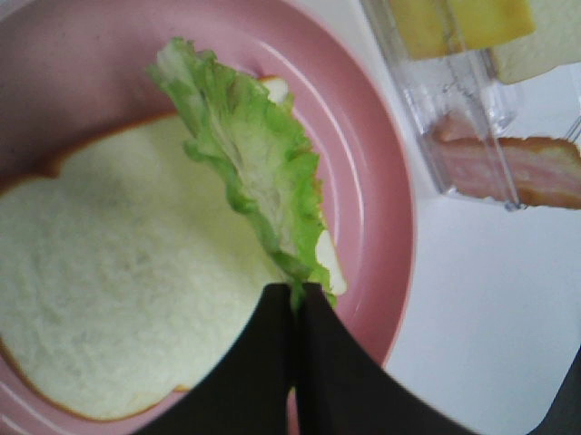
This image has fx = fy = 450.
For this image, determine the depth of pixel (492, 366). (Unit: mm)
346 mm
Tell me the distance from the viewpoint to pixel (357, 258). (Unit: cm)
23.7 cm
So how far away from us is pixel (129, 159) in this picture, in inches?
5.8 in
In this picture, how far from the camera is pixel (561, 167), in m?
0.221 m
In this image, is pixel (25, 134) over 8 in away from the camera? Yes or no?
no
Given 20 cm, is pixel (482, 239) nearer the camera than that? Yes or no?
no
